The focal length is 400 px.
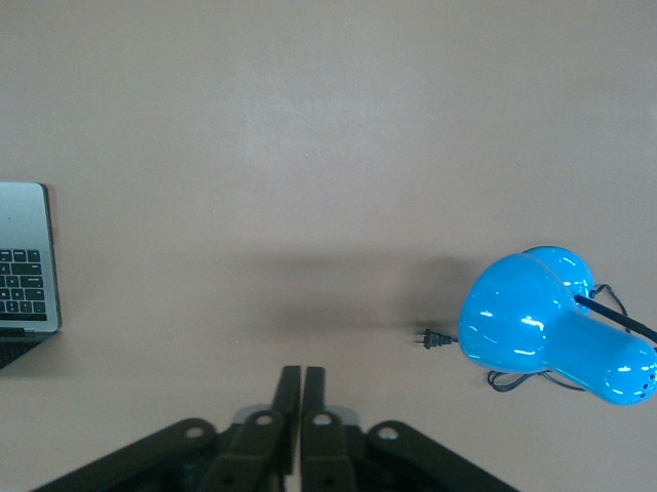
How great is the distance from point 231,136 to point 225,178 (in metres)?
0.056

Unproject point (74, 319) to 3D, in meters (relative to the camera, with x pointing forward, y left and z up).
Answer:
(0.570, 0.372, -0.104)

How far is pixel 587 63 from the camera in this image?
0.519 metres

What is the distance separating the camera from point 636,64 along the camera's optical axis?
52.0 cm

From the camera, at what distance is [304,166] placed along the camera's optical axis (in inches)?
21.17

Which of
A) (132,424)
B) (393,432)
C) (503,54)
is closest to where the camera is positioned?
(393,432)

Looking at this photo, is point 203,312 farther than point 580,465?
No

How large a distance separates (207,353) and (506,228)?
467 mm

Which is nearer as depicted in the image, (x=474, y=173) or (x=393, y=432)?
(x=393, y=432)

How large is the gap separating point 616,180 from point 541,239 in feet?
0.421

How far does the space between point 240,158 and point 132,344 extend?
12.45 inches

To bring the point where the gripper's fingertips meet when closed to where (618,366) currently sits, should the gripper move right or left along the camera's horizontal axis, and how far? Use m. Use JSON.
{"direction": "right", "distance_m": 0.215}

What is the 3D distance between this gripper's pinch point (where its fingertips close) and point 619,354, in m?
0.248

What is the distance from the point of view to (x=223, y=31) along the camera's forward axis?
50.5 cm

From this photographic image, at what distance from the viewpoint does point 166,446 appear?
0.341ft

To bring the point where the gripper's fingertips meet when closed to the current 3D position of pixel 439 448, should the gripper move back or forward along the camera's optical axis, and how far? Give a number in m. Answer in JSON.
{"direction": "back", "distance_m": 0.061}

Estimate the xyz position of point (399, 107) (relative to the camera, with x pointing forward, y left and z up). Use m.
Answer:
(0.526, -0.091, 0.187)

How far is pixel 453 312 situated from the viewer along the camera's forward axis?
57.9 cm

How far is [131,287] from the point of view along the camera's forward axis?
22.18 inches

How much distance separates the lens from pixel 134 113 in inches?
20.52

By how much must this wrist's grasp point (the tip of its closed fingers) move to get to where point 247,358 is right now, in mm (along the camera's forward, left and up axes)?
(423, 112, -104)

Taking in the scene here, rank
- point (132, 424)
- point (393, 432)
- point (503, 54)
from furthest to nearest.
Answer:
point (132, 424)
point (503, 54)
point (393, 432)

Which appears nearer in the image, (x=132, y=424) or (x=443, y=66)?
(x=443, y=66)

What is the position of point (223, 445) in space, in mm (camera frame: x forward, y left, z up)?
(116, 32, -58)

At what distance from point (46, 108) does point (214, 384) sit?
444 mm

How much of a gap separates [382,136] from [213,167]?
0.760ft

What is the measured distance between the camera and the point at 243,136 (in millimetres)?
529
